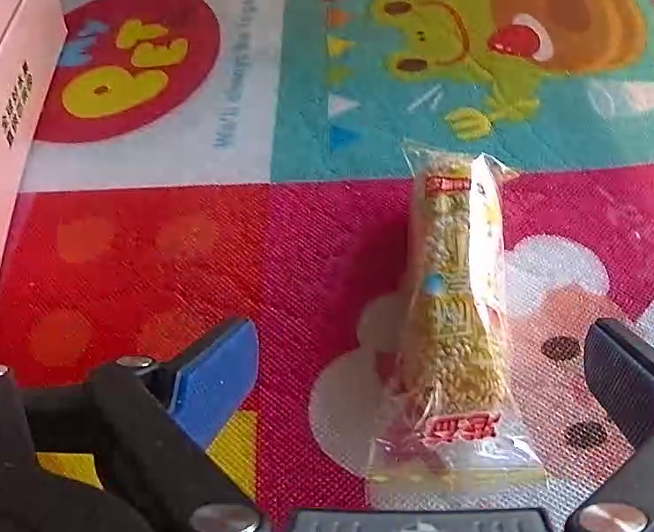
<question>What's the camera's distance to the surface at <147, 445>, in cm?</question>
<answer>7.5 cm</answer>
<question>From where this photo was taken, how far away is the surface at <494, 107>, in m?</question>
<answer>0.269 m</answer>
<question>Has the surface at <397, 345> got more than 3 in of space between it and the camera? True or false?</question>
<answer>true</answer>
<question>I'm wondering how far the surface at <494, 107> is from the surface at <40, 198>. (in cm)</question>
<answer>19.5 cm</answer>
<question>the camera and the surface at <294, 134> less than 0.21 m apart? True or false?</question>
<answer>false</answer>
